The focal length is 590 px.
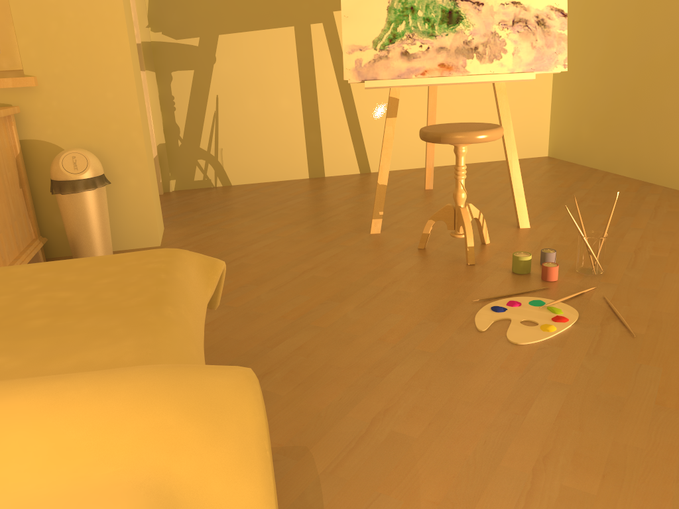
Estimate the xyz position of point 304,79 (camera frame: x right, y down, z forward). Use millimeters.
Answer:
(-255, -1255, 4224)

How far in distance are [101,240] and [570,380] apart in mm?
2025

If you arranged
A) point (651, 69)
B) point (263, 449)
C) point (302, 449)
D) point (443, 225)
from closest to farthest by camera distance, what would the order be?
point (263, 449), point (302, 449), point (443, 225), point (651, 69)

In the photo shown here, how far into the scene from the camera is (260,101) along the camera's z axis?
420 centimetres

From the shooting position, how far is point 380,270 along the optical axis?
246cm

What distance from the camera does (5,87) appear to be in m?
2.55

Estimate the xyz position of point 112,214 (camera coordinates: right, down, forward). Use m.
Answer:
(-1.10, -0.19, 2.85)

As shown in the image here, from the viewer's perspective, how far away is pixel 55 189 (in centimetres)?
251

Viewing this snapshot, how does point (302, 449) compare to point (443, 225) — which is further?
point (443, 225)

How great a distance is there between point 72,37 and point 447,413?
89.7 inches

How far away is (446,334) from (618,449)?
25.9 inches

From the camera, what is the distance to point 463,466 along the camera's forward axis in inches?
49.9

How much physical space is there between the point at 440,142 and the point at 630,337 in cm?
102

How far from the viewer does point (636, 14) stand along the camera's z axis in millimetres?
3682

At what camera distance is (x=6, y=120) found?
2.53 meters

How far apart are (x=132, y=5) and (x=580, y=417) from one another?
3.61 meters

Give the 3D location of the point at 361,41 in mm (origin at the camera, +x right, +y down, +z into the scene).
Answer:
(102, -1012, 2791)

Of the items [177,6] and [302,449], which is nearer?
[302,449]

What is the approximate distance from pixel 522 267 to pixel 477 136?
1.78 ft

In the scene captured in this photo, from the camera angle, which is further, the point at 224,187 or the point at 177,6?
the point at 224,187

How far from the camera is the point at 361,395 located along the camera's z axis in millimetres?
1556

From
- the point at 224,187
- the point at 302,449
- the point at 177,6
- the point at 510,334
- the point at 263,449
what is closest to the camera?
the point at 263,449

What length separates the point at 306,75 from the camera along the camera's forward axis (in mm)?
4216
